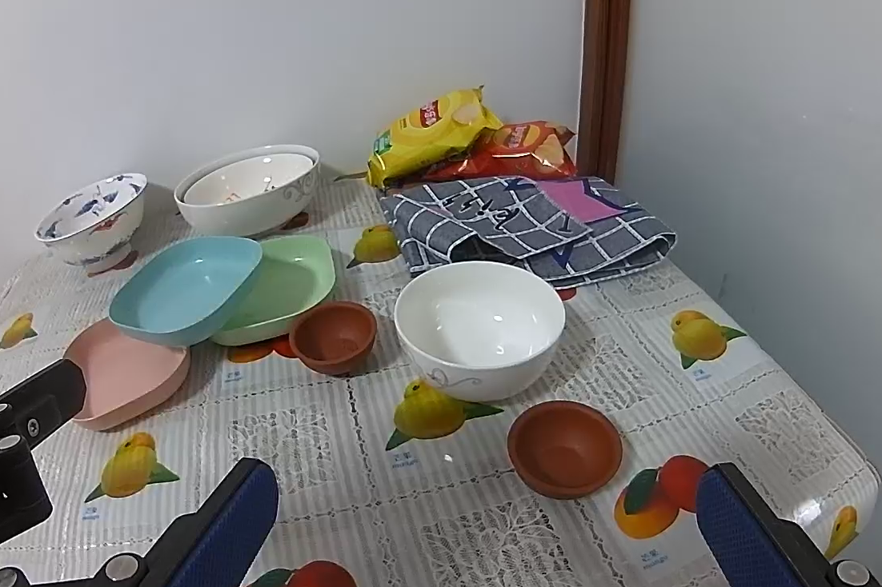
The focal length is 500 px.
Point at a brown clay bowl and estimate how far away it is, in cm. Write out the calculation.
Pixel: (564, 448)
Endpoints: (508, 449), (622, 449)
Span in pixels = 622 - 508 = 114 px
Physical span ≈ 7.2 cm
Depth = focal length · physical span / span in pixels = 500 · 7.2 / 114 = 31.6 cm
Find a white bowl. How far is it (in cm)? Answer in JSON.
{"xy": [479, 329], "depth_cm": 40.1}
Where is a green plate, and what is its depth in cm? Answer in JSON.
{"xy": [298, 271], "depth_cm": 48.0}
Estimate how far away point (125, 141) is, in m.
0.534
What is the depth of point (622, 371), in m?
0.387
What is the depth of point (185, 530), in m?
0.073
